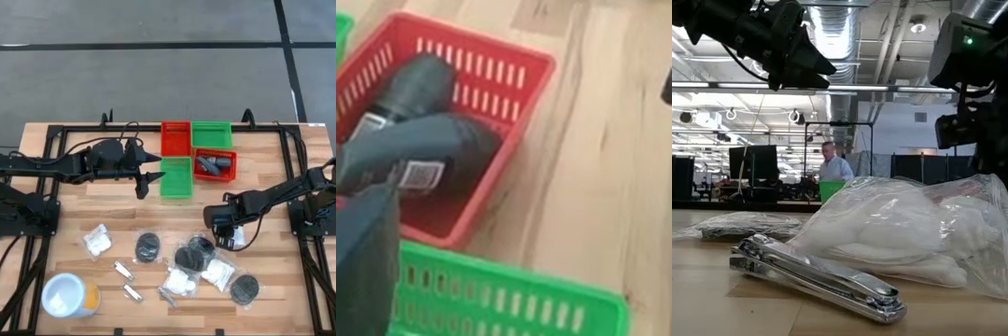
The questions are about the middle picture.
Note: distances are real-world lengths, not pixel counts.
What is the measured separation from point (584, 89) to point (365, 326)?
395mm

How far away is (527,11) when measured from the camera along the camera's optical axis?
1.729 ft

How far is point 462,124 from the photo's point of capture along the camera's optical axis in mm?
359

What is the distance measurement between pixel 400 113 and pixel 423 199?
55mm

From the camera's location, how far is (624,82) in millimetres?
473

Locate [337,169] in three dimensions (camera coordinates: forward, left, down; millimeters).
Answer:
(312, 78, 0)

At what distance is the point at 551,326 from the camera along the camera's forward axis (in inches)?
12.14

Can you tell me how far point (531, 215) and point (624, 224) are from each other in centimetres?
5.3

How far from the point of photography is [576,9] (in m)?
0.532

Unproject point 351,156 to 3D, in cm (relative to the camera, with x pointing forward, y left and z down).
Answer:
(31.2, 7.2, -0.6)

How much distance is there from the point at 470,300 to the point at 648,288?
105 millimetres

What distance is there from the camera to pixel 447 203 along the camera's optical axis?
37.0 centimetres

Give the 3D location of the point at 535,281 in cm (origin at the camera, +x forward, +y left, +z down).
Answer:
(29.2, -1.3, 4.8)

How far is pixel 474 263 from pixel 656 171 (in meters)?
0.167

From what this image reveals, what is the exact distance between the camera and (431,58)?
1.345 ft

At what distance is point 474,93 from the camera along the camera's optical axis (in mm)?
426

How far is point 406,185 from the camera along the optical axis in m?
0.335
